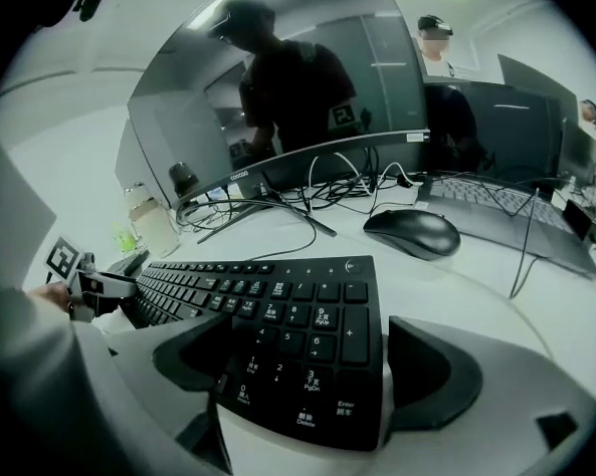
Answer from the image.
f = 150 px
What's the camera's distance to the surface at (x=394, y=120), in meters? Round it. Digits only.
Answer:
0.14
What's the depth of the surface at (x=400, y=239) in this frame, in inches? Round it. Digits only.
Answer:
6
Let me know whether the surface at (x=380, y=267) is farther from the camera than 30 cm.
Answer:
No.
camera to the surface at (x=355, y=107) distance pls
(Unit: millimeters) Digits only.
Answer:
153
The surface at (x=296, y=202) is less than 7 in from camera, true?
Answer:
No.
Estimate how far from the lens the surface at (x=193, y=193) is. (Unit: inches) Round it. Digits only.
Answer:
13
